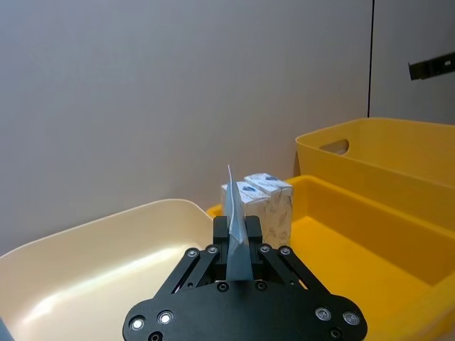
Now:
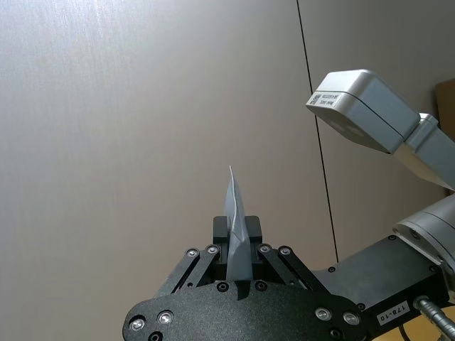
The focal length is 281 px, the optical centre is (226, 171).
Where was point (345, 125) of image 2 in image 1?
moved
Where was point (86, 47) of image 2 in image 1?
out of view
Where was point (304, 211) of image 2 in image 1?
[342, 36]
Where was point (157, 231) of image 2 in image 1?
[163, 28]
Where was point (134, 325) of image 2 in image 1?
on the gripper
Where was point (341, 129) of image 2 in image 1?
moved
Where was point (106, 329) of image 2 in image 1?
[109, 138]
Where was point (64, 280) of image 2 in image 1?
[50, 71]
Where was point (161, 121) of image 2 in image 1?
out of view
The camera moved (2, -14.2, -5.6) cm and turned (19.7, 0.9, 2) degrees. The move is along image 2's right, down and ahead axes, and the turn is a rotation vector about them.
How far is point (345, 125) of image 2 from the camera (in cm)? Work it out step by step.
In image 1: it moved, so can't triangulate
Estimated depth ≈ 14.2 cm
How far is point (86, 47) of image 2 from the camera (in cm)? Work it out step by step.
In image 1: out of view, so can't triangulate
Estimated depth ≈ 40.9 cm
